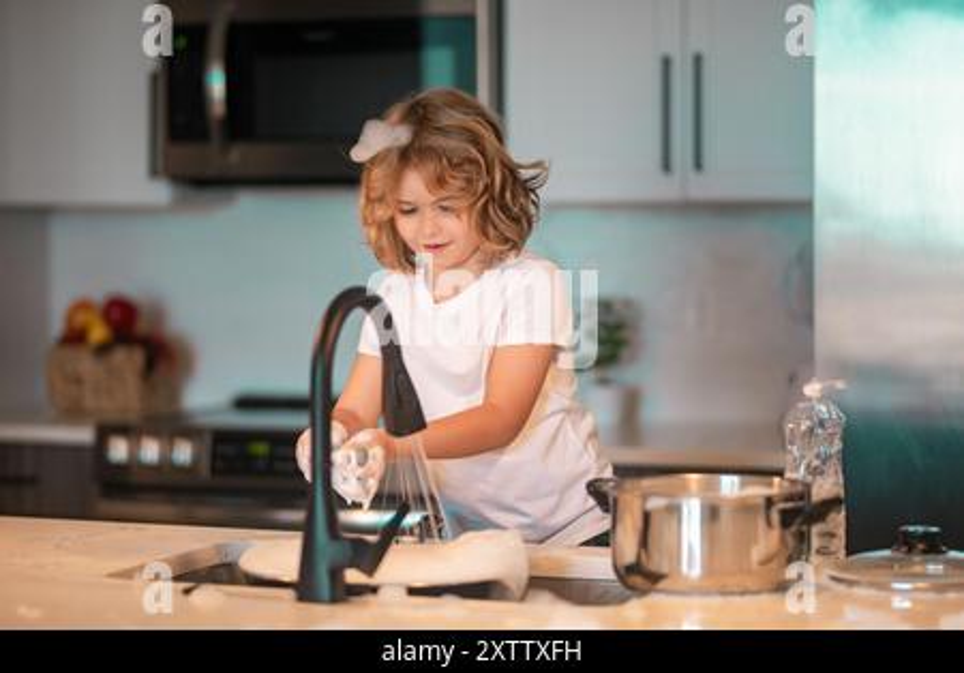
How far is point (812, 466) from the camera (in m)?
1.81
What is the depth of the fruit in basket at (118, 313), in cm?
381.6
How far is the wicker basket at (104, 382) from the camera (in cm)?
374.2
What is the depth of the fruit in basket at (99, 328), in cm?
375.4
